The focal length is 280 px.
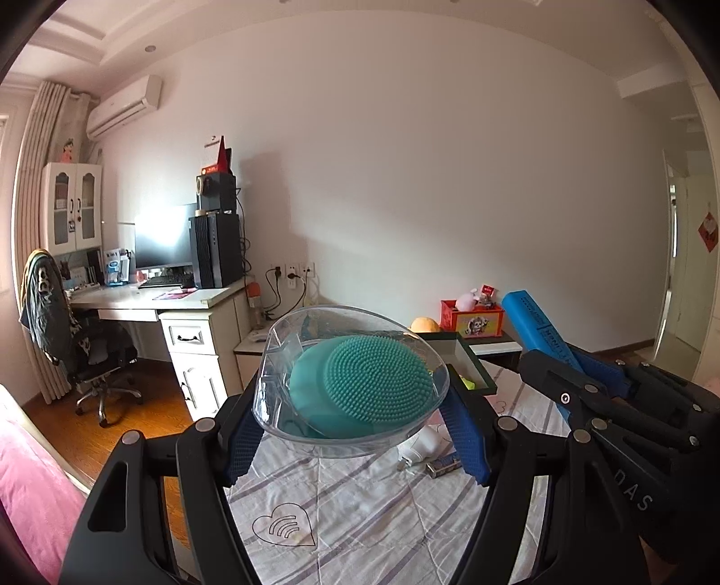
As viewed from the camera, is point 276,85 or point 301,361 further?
point 276,85

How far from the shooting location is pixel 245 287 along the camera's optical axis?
1.429 m

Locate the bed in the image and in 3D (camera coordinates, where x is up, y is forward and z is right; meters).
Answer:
(360, 504), at (-0.230, 0.243, 0.008)

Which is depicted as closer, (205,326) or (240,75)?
(205,326)

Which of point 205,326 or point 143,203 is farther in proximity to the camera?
point 143,203

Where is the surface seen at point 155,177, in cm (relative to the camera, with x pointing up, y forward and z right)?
(81.4, 141.5, -135.4)

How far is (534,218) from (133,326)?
303.7 centimetres

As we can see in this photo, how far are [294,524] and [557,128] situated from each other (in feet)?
7.586

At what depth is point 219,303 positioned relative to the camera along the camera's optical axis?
1.161 metres

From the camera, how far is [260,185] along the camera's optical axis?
56.50 inches

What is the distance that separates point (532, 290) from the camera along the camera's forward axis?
153.6 centimetres

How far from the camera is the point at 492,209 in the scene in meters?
1.436

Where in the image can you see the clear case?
(315,428)

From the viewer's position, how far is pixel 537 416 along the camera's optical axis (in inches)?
13.63

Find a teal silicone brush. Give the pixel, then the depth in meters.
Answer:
(374, 383), 0.085 meters

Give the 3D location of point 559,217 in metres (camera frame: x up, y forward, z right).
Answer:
(0.526, 1.423, 1.372)

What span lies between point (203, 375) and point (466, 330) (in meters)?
1.348

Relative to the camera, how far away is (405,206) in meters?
1.451

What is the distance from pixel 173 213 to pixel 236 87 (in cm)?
90.9

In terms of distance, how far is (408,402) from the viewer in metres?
0.085
